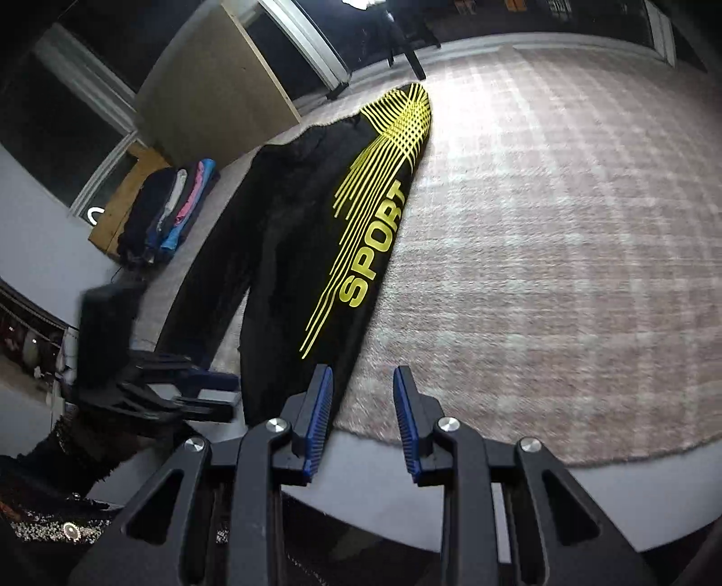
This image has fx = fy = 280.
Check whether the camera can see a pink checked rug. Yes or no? Yes
